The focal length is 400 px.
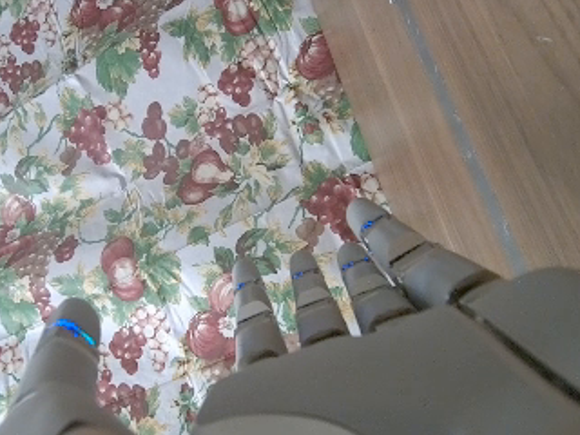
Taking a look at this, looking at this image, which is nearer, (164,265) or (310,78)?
(164,265)

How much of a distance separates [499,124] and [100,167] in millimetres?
574

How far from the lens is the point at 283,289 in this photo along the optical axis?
52.4 cm

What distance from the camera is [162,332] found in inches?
21.64

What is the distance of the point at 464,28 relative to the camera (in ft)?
0.812

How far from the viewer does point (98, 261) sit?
0.548 meters

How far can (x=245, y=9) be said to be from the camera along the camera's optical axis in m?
0.633

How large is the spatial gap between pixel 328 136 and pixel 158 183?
26.3 cm

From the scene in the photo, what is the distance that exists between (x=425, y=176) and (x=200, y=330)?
0.340 metres

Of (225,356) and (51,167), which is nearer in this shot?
(225,356)

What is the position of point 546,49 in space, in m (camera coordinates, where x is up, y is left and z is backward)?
(0.062, -0.102, -0.192)

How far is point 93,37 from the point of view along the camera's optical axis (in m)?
0.663

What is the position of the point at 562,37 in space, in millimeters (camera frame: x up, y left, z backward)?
(63, -102, -182)

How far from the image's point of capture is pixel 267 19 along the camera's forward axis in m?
0.630

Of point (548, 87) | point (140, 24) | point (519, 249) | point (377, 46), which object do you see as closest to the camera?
point (548, 87)

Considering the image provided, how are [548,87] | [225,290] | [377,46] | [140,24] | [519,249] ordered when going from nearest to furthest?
[548,87]
[519,249]
[377,46]
[225,290]
[140,24]

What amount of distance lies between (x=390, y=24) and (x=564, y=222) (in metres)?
0.203

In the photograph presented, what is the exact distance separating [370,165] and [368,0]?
0.722 feet

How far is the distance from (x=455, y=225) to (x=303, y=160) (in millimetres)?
278

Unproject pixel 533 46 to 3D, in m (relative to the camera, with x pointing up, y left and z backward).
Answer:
(0.066, -0.101, -0.200)

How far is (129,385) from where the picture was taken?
0.536 meters

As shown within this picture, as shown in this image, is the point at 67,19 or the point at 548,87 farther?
the point at 67,19

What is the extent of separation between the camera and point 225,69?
2.057ft
